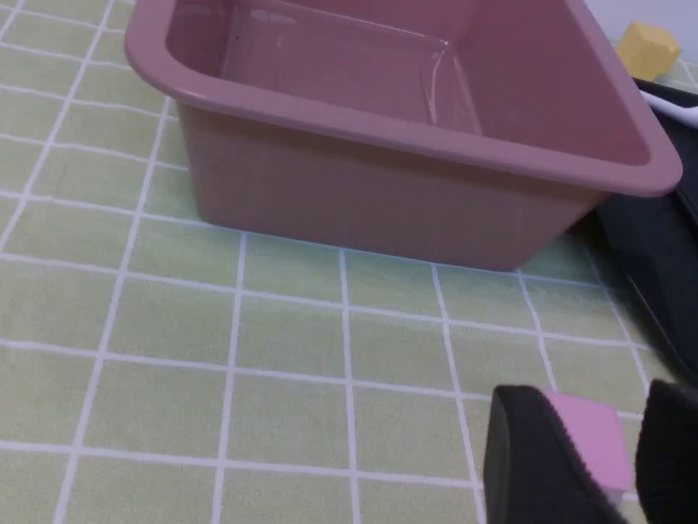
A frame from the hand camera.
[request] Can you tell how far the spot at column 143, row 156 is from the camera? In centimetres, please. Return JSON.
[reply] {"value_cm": 32.3}
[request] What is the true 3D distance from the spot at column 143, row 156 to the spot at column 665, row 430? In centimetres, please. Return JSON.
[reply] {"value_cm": 27.7}
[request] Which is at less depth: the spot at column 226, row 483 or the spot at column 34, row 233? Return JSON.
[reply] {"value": "spot at column 226, row 483"}
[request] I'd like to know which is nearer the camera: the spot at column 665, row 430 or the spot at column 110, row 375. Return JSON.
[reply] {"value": "spot at column 665, row 430"}
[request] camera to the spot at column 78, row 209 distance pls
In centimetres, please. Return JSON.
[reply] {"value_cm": 28.8}
